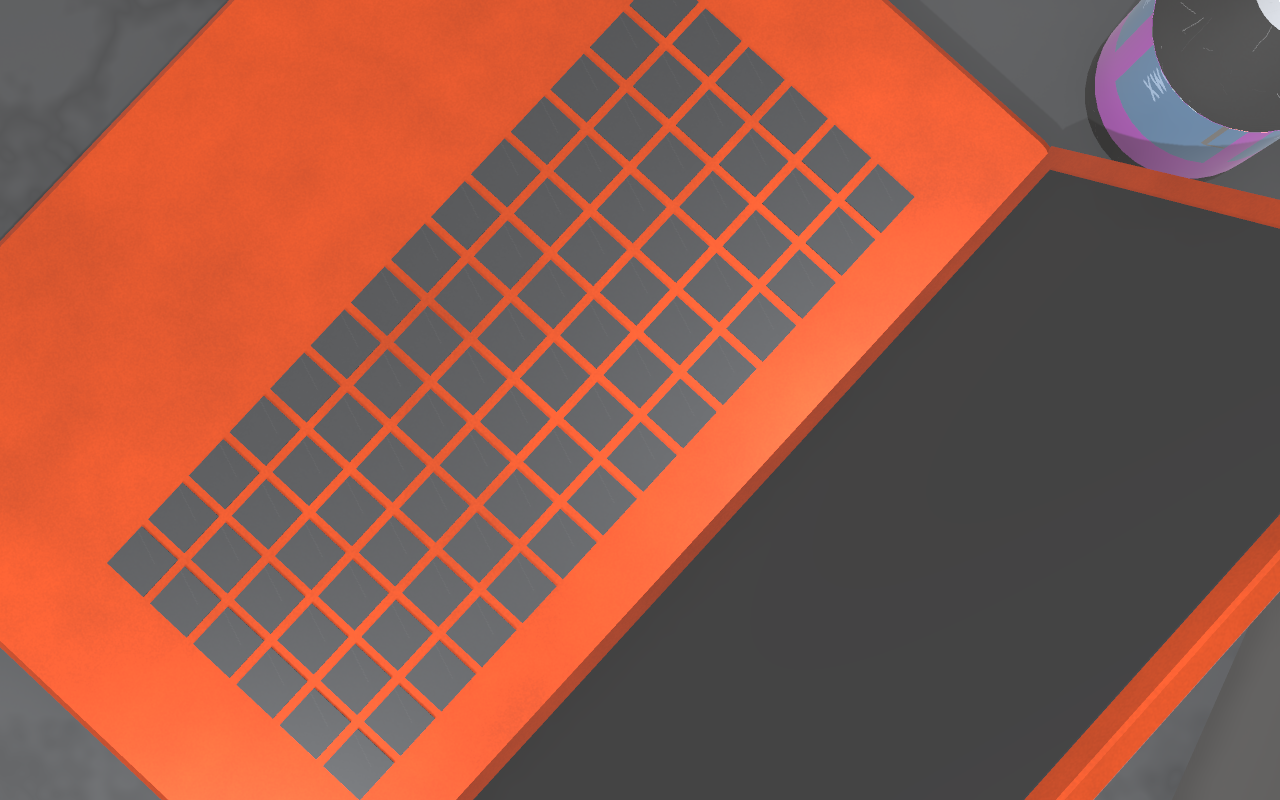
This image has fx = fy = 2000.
- How much distance separates the camera from the spot at pixel 819,152? No need to be exact. Don't use digits.
- Sixty-five centimetres.
- Less than 93 centimetres from the camera: is that where the laptop at 624,416 is? Return a boolean.
- True
- What depth would a depth sensor at the camera report for the spot at pixel 720,35? No need to be exact. Don't use digits.
- Sixty-five centimetres.
- What's the length of the vector from the spot at pixel 62,113 to the laptop at 624,416? No need to be exact. Don't use digits.
- Twenty-one centimetres.
- What is the distance between the spot at pixel 704,349 and the spot at pixel 689,35, measured point to point? No need to be exact. Don't use digits.
- Ten centimetres.
